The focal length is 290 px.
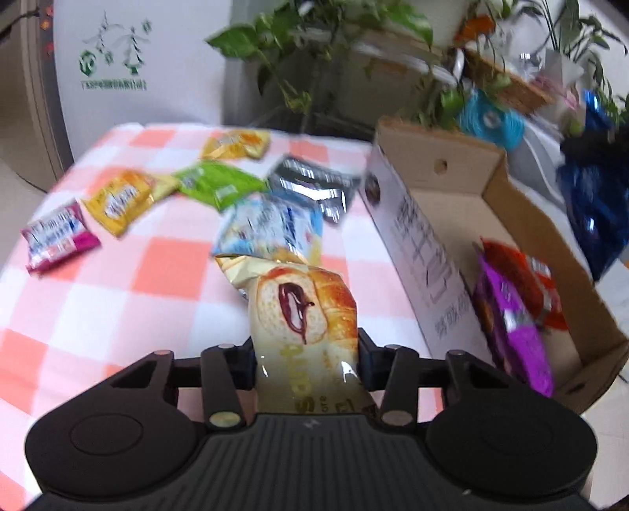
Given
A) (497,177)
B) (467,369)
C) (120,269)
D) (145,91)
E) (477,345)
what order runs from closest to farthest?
(467,369), (477,345), (120,269), (497,177), (145,91)

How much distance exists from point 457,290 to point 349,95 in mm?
563

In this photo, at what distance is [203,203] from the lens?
0.258 m

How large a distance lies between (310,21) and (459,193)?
0.318 m

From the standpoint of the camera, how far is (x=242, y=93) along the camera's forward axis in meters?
0.395

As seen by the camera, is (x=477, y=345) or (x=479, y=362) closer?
(x=479, y=362)

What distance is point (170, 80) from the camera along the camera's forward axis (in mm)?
348

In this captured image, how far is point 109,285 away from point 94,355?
56 millimetres

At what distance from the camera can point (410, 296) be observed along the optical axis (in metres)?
0.227

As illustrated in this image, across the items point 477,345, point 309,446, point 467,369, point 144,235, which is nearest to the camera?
point 309,446

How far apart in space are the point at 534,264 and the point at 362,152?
0.288 meters

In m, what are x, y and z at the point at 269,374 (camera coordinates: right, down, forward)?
(-0.017, 0.045, 0.114)

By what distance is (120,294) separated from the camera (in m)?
0.181

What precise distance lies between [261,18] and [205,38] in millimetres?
91

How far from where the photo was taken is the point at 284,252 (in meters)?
0.215

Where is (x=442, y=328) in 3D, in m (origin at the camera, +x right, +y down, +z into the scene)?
(0.090, 0.044, 0.183)

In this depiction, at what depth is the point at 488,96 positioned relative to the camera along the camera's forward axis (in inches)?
12.84

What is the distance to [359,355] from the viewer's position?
114 millimetres

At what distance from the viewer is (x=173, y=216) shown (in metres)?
0.241

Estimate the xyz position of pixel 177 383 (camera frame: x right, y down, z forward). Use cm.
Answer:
(-4.5, 4.0, 8.5)

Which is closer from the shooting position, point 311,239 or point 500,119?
point 311,239

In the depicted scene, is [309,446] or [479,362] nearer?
[309,446]

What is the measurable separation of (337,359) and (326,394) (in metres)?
0.015
